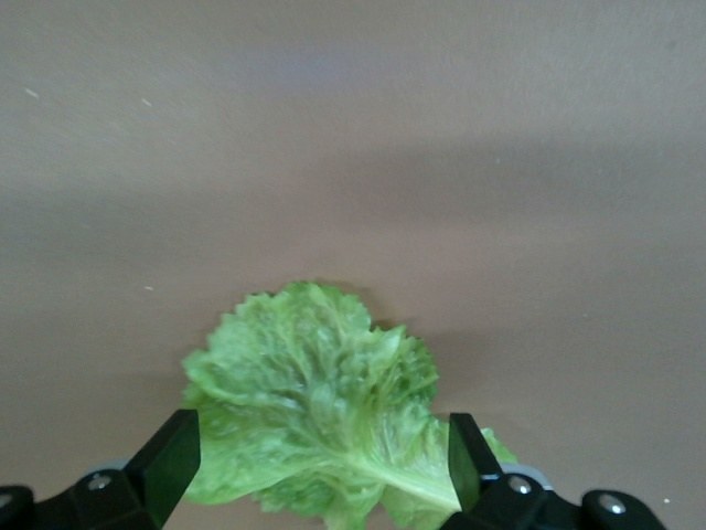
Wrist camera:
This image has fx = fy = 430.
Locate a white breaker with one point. I can't find the white breaker in this picture.
